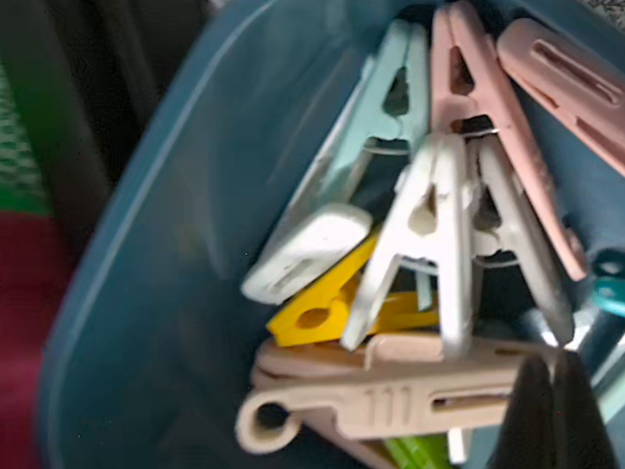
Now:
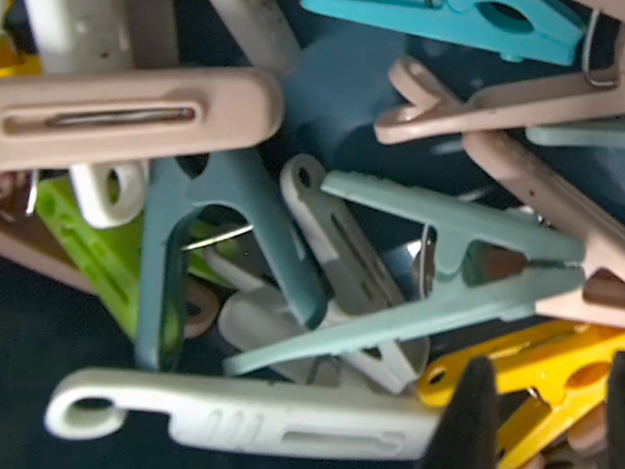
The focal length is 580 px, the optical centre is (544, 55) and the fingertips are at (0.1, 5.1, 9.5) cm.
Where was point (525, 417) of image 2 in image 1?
out of view
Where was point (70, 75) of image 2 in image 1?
[465, 368]
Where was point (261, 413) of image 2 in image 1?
out of view
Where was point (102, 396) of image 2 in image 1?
out of view
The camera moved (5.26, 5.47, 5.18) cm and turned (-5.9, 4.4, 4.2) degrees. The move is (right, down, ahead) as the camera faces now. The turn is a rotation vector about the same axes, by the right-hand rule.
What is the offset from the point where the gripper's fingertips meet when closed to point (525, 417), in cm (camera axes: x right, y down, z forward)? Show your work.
Match in image 1: out of view, so can't triangulate
Estimated depth: about 13.1 cm
Right of the camera: about -0.4 cm
Down from the camera: about 7.6 cm
Offset = (right, down, depth) - fingertips = (-0.4, 7.6, 13.1) - (0.1, 5.1, 9.5) = (-0.5, 2.5, 3.6) cm
Is that point where the fingertips would close? no
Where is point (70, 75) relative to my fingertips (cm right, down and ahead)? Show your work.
Match in image 1: (465, 368)
Lens distortion: small
Without the rotation = (465, 368) rotated by (5.9, -4.4, -4.2) degrees = (444, 304)
Parallax in x = 444 - 70 = 374 px
Pixels from centre = 444 - 544 = -100 px
Depth = (focal length * move right - pixels from centre * move ahead) / parallax = (580 * 5.26 - (-100) * 5.18) / 374 = (3050.8 - (-518)) / 374 = 3568.8 / 374 = 9.5 cm
Right of the camera = (x - centre x) * depth / focal length = (70 - 544) * 9.5 / 580 = -7.8 cm
Down from the camera = (y - centre y) * depth / focal length = (75 - 55) * 9.5 / 580 = 0.3 cm
Offset = (right, down, depth) - fingertips = (-7.8, 0.3, 9.5) - (0.1, 5.1, 9.5) = (-7.9, -4.8, 0.0) cm
Is that point where the fingertips would close? no
